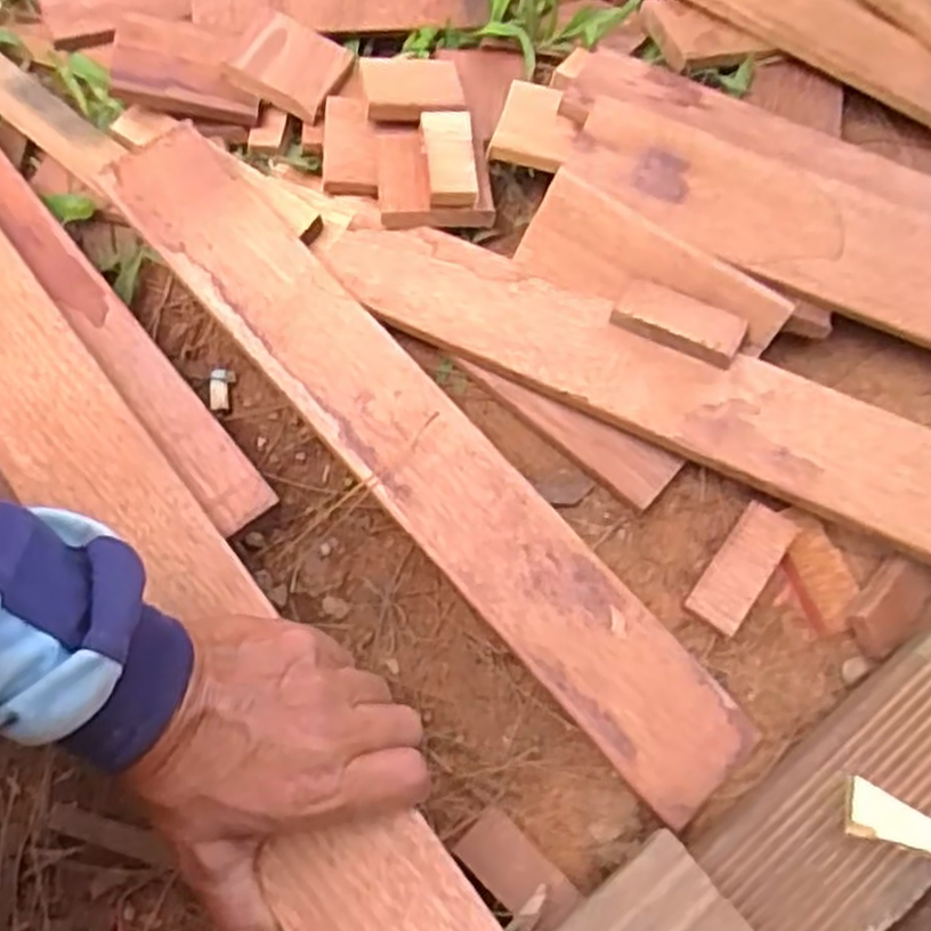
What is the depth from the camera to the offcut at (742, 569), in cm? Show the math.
Edge pixels: (777, 511), (706, 623)
Actual size parallel to the image plane ≈ 6.7 cm
Apparent size = √((777 − 706)² + (623 − 511)²) = 133 px
Focal length ≈ 870 px
Depth = focal length × actual size / apparent size = 870 × 6.7 / 133 = 43.8 cm
